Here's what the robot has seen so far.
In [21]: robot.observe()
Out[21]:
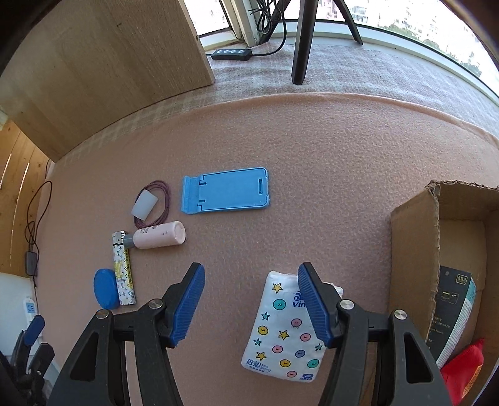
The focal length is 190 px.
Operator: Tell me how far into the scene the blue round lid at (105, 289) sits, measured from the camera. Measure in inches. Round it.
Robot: 6
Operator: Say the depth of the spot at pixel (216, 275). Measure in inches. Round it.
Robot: 6
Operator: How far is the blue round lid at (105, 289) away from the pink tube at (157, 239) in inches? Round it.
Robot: 4
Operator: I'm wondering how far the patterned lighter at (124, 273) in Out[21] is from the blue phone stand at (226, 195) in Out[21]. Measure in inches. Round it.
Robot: 5
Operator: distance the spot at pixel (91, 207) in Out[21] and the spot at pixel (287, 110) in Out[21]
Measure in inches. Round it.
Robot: 12
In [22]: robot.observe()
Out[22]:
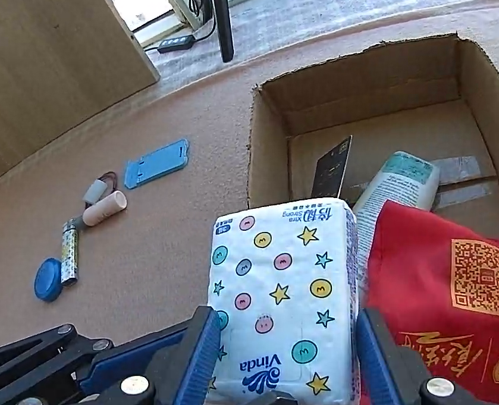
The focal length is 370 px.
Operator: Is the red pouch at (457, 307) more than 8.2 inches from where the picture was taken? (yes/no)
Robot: no
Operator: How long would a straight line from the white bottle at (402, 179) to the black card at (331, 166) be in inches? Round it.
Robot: 2
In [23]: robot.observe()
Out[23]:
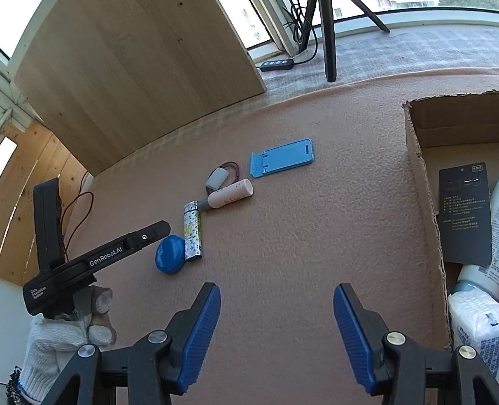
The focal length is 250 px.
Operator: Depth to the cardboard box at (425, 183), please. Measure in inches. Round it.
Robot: 6
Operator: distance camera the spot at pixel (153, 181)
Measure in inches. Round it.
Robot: 17
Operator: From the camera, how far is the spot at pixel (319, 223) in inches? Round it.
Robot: 9
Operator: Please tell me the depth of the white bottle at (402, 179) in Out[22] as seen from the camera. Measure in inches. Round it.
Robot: 9
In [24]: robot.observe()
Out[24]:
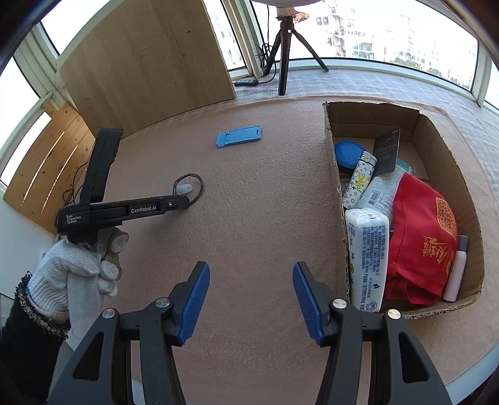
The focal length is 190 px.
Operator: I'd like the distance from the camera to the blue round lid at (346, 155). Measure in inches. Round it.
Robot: 8
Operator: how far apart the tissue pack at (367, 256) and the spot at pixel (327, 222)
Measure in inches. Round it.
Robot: 4
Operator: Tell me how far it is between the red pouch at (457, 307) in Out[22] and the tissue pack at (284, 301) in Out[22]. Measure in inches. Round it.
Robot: 3
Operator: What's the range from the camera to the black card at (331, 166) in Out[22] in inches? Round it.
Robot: 10
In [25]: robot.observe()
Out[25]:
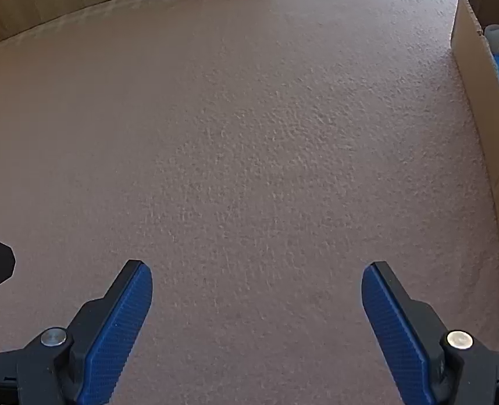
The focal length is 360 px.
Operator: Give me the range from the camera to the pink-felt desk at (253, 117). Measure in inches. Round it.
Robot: 11
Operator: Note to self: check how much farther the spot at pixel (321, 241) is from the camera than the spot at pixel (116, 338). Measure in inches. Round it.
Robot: 5
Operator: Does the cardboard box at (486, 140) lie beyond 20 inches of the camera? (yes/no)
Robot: no
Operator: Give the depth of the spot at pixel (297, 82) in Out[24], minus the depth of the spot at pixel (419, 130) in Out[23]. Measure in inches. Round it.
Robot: 7
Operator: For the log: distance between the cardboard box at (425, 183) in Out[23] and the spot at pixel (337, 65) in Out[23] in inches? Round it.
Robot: 12
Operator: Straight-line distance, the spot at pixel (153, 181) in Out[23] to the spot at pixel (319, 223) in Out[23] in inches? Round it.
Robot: 12
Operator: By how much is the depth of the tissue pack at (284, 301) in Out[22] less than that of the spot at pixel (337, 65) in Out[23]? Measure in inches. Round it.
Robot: 10
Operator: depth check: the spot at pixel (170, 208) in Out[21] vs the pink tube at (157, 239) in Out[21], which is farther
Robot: spot at pixel (170, 208) in Out[21]
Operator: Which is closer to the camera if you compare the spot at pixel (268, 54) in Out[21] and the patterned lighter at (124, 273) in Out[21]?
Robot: patterned lighter at (124, 273) in Out[21]
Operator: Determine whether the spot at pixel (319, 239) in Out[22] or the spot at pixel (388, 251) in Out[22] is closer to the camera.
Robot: spot at pixel (319, 239) in Out[22]
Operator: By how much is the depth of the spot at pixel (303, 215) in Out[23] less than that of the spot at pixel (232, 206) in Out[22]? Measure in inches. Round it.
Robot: 2
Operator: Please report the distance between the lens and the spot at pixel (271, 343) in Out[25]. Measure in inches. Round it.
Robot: 8
